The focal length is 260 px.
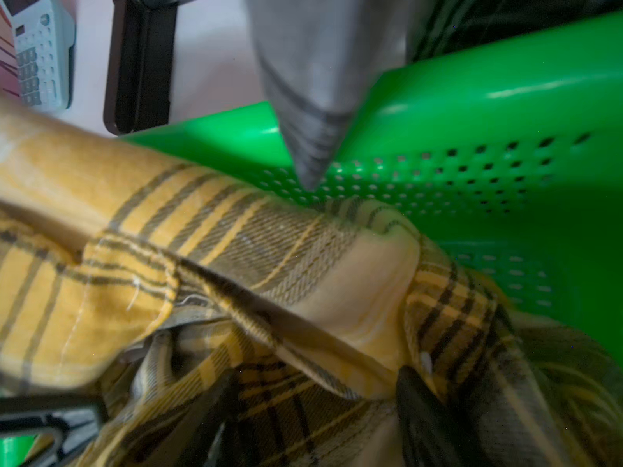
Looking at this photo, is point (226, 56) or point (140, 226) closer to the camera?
point (140, 226)

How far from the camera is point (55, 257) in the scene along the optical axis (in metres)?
0.094

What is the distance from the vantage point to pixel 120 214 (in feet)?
0.253

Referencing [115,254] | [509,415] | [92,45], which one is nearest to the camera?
[509,415]

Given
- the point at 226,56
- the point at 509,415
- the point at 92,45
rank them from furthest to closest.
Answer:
the point at 92,45 > the point at 226,56 > the point at 509,415

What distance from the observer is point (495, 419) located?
6.1cm

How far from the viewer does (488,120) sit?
6.8cm

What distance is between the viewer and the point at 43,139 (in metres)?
0.079

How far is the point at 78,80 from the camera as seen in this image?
348 mm

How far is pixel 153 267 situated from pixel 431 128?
3.85 inches

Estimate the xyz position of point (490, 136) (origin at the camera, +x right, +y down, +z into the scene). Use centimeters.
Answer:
(5.1, -2.6, 7.3)

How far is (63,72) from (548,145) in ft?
1.642

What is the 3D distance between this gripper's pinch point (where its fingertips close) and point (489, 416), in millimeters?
48

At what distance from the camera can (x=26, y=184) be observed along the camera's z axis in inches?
3.10

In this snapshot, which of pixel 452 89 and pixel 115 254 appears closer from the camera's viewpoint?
pixel 452 89

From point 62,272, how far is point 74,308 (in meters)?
0.013

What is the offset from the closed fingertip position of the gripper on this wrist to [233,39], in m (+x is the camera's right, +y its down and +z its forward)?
(-0.075, -0.205, 0.131)

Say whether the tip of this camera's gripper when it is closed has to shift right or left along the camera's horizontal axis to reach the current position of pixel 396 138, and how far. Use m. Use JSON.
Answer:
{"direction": "right", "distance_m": 0.018}

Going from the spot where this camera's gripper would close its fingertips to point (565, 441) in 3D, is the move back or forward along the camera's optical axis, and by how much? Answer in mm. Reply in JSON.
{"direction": "back", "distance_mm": 42}

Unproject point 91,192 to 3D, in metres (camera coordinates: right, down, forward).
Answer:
(-0.063, -0.011, 0.077)

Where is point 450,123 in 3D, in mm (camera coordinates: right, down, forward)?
(39, -28, 71)

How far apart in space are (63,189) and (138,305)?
0.142ft

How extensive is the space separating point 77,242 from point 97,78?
1.133ft

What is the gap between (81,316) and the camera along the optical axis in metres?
0.098

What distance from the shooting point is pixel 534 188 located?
8.8cm

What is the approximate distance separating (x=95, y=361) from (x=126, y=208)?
0.070 m
